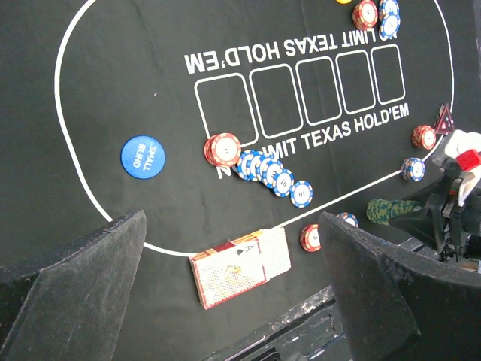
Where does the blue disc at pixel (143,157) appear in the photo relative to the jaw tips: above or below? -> above
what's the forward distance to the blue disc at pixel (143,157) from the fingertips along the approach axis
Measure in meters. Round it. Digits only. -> 0.16
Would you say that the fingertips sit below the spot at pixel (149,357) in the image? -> no
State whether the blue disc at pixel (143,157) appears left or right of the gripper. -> left
